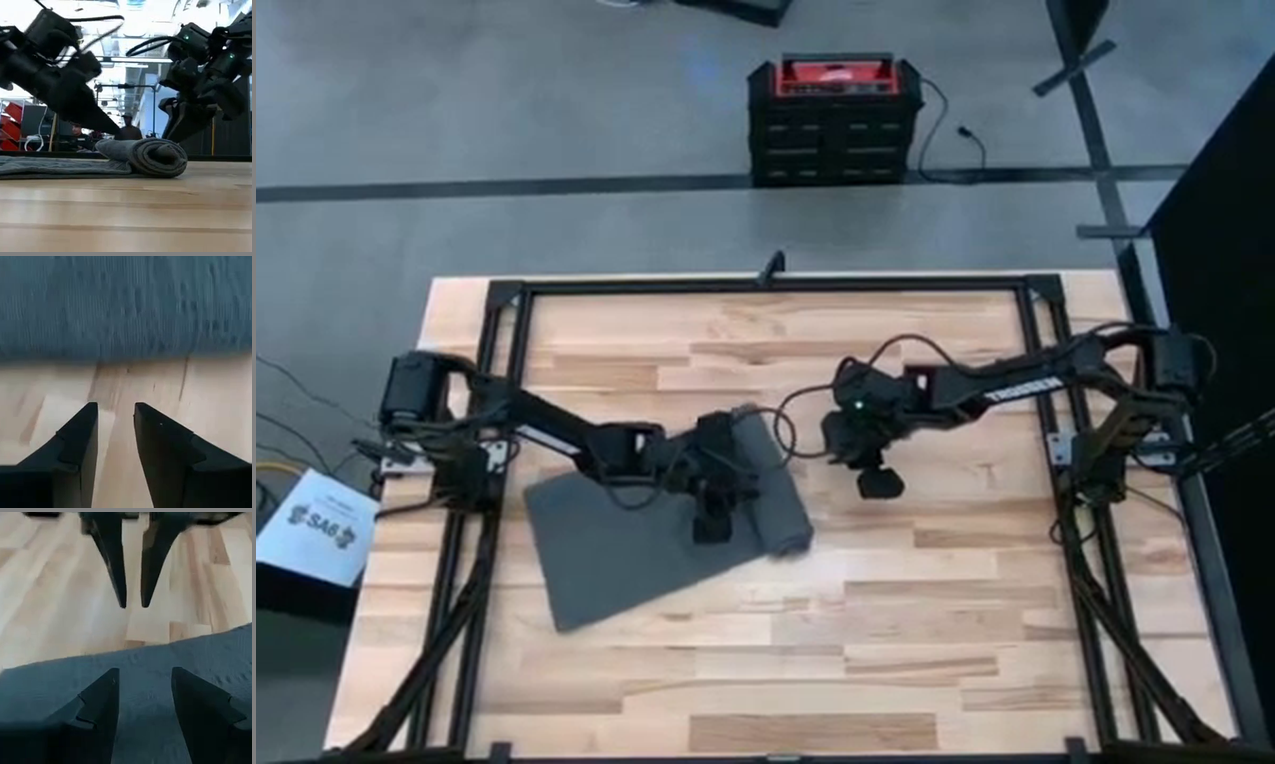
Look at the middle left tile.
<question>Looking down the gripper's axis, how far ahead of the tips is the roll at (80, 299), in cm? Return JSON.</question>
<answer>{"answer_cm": 3.1}</answer>
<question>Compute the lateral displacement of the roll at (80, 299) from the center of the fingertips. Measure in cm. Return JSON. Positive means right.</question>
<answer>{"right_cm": -1.8}</answer>
